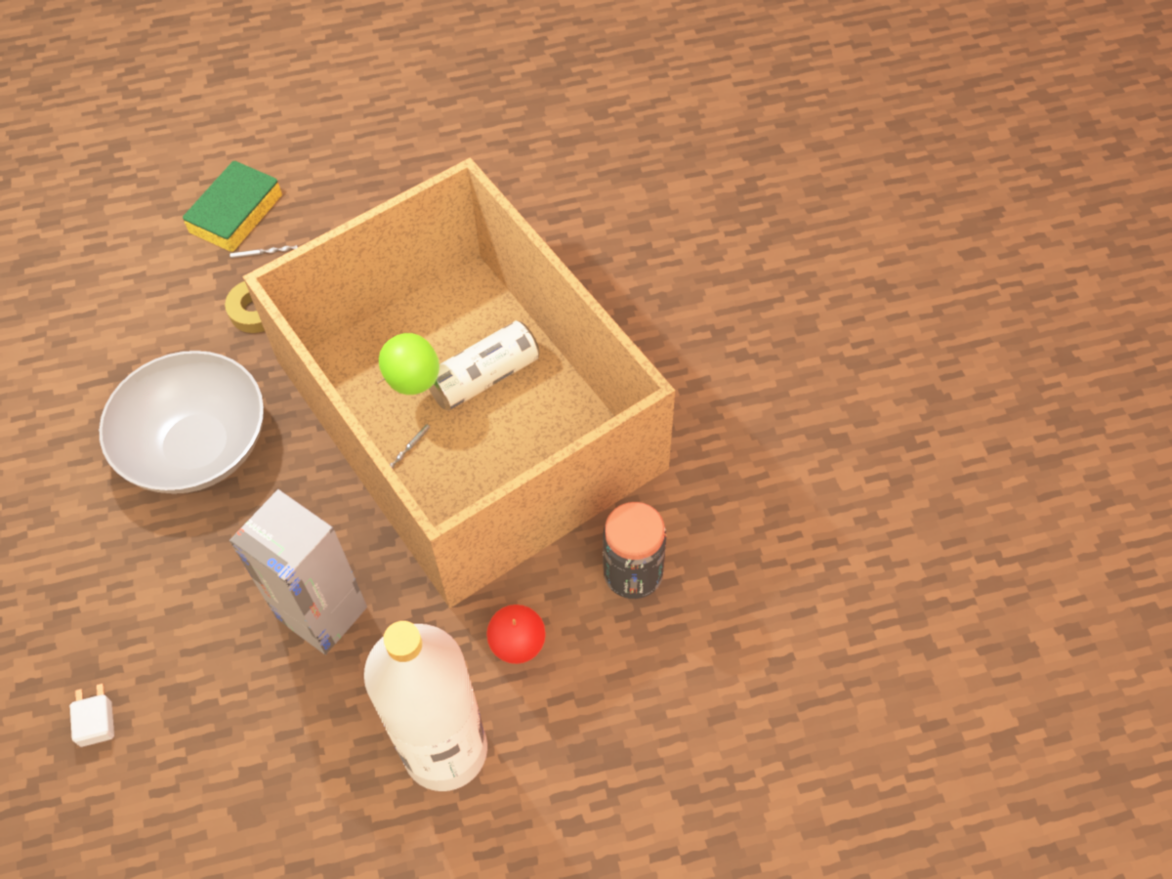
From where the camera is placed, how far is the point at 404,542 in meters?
1.42

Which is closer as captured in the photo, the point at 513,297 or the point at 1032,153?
the point at 513,297

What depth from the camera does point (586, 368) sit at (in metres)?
1.50

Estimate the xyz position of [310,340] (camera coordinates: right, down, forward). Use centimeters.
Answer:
(-33.7, -12.1, 154.0)

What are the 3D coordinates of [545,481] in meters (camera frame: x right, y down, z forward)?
(-0.042, 0.043, 1.291)

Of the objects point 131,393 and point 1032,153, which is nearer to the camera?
point 131,393

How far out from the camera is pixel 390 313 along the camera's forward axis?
1.58 meters

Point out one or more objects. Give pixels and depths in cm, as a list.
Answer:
- bowl (182, 422): 150.4 cm
- box (300, 570): 120.2 cm

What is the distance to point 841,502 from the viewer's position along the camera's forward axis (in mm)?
1439

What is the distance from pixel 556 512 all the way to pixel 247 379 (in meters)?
0.41

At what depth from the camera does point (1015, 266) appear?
1604 mm

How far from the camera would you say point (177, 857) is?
1.25 meters

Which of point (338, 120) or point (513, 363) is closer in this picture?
point (513, 363)

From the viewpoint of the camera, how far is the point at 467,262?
1616mm

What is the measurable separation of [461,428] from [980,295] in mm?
670

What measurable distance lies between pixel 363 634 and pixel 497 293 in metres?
0.47

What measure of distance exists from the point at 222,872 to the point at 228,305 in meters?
0.68

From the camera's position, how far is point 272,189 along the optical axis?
1.66m
